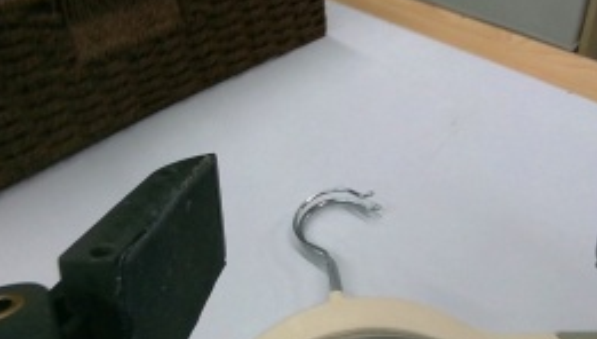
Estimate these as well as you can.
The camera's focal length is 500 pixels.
Q: Along the viewing direction, how far away is the point at x=447, y=30 (millimeters)?
A: 513 millimetres.
Q: Judge whether the wicker basket @ x=90, y=49 lies more than 200 millimetres away from the camera. Return a boolean.
A: True
Q: Given the point at x=570, y=237 and the point at x=37, y=83, return the one farther from the camera.
A: The point at x=37, y=83.
Q: Judging by depth only, is the point at x=264, y=35 nearer to the viewer than the point at x=19, y=143? Return a boolean.
A: False
